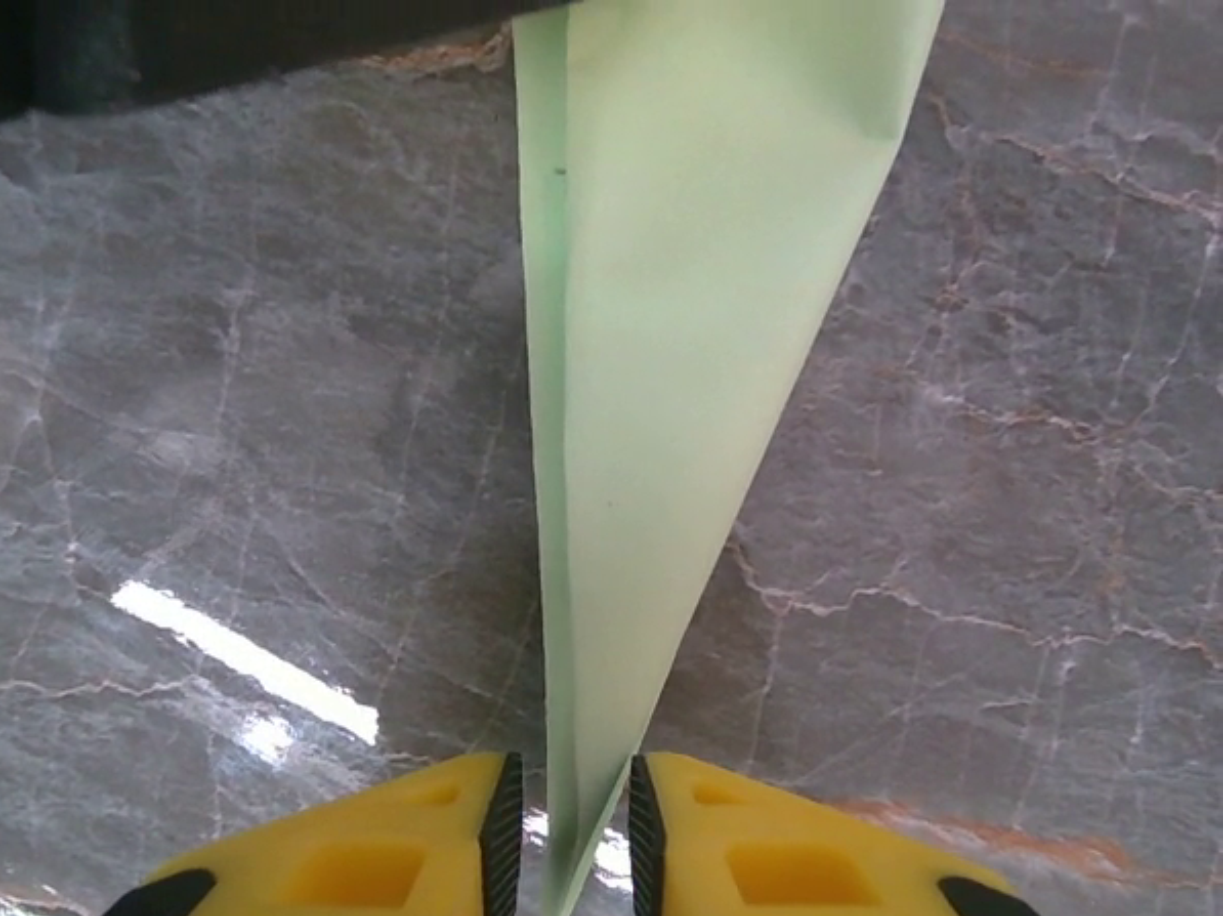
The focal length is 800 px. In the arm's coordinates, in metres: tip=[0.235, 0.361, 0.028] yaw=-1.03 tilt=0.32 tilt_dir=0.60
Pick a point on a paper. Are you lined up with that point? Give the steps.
Paper: at (711, 144)
Spot straight below the gripper: (579, 754)
Offset right in the picture: about 0.015 m
Offset up in the picture: about 0.073 m
Picture right, in the arm's axes = (cos(yaw), sin(yaw)) = (cos(-1.03), sin(-1.03)) = (0.515, -0.857)
Picture up, in the arm's axes = (-sin(yaw), cos(yaw)) = (0.857, 0.515)
Move = offset right * picture right + offset up * picture up = 0.015 * (0.515, -0.857) + 0.073 * (0.857, 0.515) = (0.070, 0.025) m
New position = tip + move = (0.235, 0.361) + (0.070, 0.025) = (0.305, 0.386) m
Length of the move = sqrt(0.070^2 + 0.025^2) = 0.074 m
Lined up (within 0.02 m)? 0.074 >= 0.02, so no
